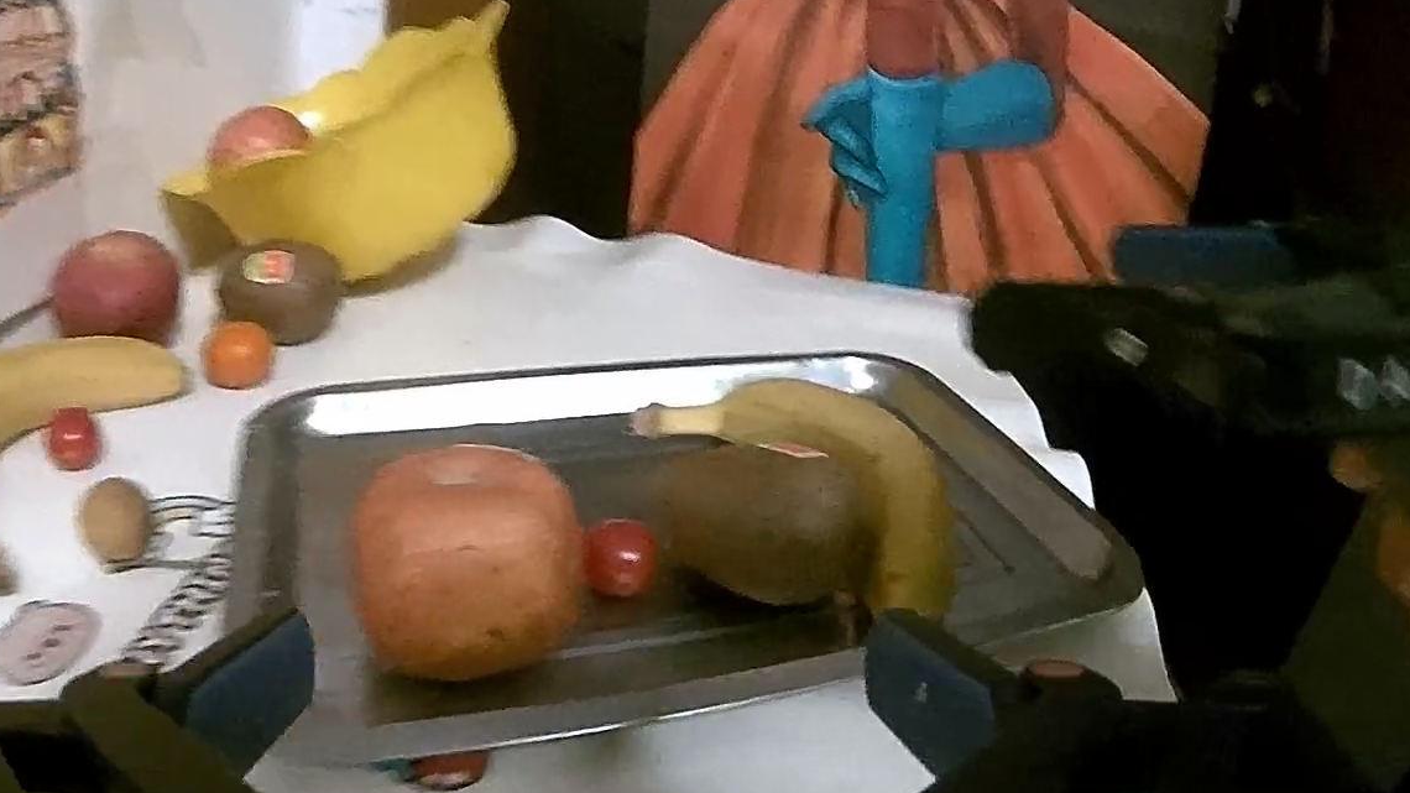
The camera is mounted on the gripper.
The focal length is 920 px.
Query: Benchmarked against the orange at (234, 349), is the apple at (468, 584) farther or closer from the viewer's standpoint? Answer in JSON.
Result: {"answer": "closer"}
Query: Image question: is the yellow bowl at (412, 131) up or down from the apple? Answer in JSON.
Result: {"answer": "up"}
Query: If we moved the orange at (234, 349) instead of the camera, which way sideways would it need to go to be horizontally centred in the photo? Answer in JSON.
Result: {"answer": "right"}
